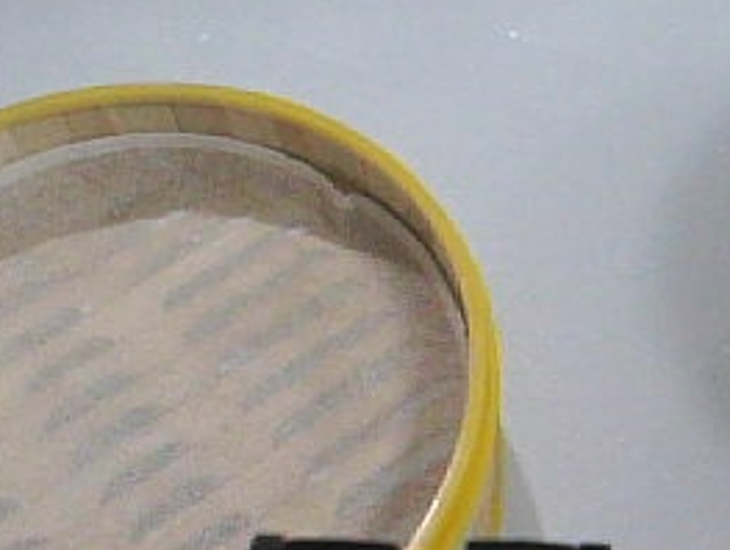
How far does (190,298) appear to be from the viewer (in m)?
0.436

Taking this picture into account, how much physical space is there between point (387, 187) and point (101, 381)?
4.22 inches

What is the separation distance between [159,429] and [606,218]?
0.169m

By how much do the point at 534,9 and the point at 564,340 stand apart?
0.506 ft

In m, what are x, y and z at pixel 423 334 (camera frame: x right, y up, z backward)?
(0.018, -0.018, -0.407)

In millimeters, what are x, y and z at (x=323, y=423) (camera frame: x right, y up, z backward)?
(-12, -44, -400)

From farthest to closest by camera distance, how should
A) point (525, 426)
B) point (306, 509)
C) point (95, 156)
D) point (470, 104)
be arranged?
point (470, 104) → point (95, 156) → point (525, 426) → point (306, 509)

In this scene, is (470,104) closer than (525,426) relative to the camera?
No

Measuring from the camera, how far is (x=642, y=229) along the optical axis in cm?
46.2

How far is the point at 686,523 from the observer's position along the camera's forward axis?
395 mm

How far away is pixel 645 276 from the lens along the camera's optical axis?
45.0 cm

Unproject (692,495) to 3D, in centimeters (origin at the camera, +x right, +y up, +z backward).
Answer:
(9.8, -6.6, -40.0)

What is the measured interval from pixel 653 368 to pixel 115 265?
0.177 m

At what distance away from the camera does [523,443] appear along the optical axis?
1.376ft

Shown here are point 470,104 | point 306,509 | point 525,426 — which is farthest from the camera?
point 470,104

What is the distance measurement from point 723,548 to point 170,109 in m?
0.219

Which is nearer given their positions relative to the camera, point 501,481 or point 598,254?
point 501,481

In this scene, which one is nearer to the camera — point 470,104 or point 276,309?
point 276,309

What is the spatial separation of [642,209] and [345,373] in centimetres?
12.8

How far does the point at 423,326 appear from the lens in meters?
0.408

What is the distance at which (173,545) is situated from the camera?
0.386 metres

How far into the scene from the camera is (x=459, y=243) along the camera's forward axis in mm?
389

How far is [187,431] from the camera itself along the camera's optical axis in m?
0.408
